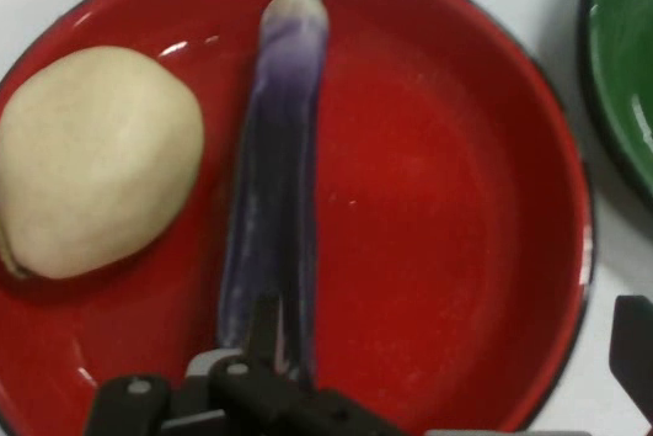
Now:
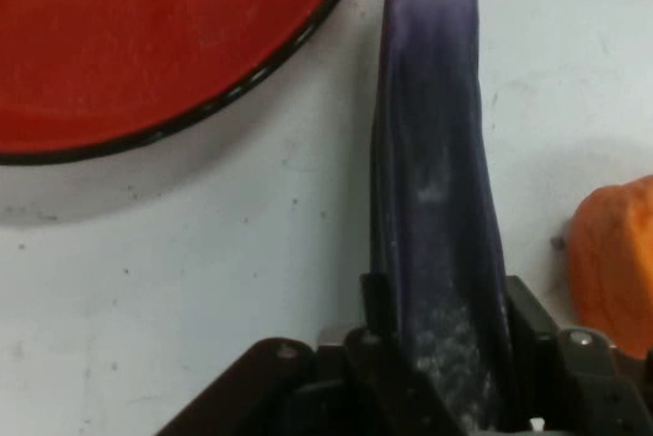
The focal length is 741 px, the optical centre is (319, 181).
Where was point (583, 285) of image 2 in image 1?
out of view
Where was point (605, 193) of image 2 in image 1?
out of view
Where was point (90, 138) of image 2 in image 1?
out of view
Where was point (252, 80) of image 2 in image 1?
out of view
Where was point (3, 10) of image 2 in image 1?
[170, 315]
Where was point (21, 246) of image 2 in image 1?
out of view
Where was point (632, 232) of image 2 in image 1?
out of view
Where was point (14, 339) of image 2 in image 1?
out of view
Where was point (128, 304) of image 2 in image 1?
out of view
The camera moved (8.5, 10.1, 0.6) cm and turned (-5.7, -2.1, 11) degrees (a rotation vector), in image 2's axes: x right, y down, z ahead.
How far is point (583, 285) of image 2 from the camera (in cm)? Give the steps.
In image 1: out of view, so can't triangulate
Depth ≈ 22.3 cm
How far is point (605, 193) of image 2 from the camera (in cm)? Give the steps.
In image 1: out of view, so can't triangulate
Depth ≈ 21.7 cm
